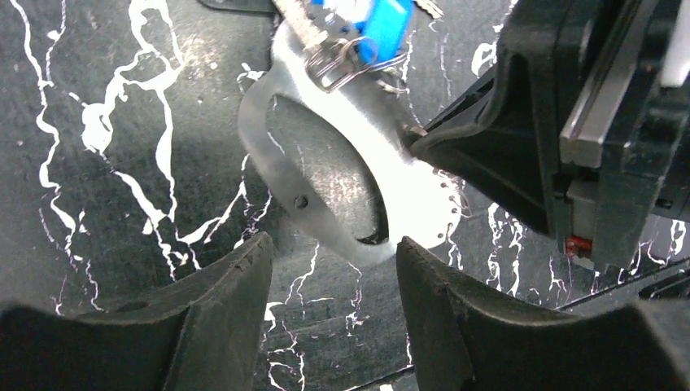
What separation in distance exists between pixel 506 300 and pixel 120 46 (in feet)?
0.570

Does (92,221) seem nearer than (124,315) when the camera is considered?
No

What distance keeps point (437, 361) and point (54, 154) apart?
0.169 m

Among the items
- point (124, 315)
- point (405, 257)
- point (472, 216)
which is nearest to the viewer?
point (124, 315)

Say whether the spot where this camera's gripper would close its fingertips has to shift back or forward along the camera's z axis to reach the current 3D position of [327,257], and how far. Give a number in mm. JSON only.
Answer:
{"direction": "forward", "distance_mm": 59}

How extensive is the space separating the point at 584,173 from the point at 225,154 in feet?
0.486

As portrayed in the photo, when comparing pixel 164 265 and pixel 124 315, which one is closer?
pixel 124 315

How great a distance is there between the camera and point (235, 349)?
0.313 ft

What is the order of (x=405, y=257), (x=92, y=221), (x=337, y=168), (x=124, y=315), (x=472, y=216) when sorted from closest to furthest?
(x=124, y=315), (x=405, y=257), (x=92, y=221), (x=337, y=168), (x=472, y=216)

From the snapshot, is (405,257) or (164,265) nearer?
(405,257)

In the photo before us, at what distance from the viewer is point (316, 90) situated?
0.587 feet

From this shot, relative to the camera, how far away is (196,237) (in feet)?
0.583

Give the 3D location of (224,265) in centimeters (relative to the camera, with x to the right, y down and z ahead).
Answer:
(-3.3, 2.0, 10.4)

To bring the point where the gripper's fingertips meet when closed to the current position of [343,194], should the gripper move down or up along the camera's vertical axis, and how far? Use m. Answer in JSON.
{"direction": "up", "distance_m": 0.020}

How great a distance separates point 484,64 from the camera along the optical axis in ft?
0.728

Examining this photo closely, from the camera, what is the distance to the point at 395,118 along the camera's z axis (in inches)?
7.66

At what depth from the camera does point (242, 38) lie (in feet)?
0.548

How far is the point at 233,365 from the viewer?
0.095m

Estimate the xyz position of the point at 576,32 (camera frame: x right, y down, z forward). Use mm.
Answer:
(45, -32, 66)

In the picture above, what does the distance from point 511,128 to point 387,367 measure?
19.0 centimetres

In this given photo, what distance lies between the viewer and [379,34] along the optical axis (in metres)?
0.177

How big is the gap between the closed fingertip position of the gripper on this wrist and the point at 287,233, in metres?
0.053

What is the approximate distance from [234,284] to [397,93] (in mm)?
148

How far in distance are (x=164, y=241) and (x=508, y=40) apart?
0.544 feet

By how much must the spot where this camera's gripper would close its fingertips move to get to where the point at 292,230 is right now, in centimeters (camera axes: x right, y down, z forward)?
(-2.3, 0.0, 4.7)

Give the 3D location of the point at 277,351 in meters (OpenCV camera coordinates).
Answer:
(-0.036, 0.091, 0.209)

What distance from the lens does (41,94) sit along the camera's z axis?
14.3cm
